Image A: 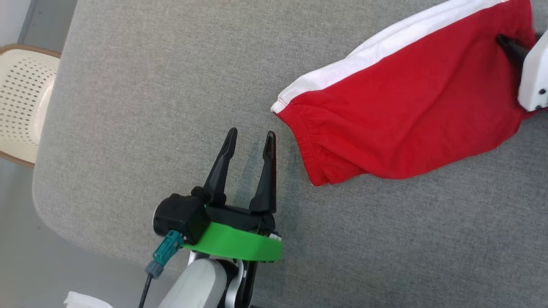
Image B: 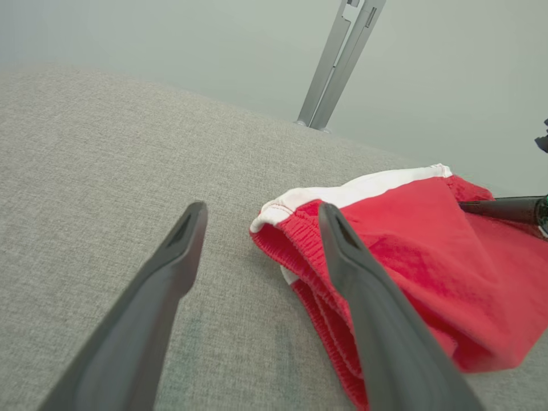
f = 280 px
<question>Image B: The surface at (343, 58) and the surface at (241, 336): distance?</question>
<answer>597 millimeters</answer>
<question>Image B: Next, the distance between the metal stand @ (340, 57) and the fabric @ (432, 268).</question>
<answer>550 millimeters</answer>
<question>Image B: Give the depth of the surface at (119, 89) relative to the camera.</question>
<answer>299 millimeters</answer>
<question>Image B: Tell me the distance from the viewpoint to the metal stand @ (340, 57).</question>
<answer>578 millimeters</answer>
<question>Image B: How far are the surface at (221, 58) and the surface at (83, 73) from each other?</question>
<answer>352 millimeters</answer>
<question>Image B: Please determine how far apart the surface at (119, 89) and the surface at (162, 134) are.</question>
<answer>108 millimeters</answer>
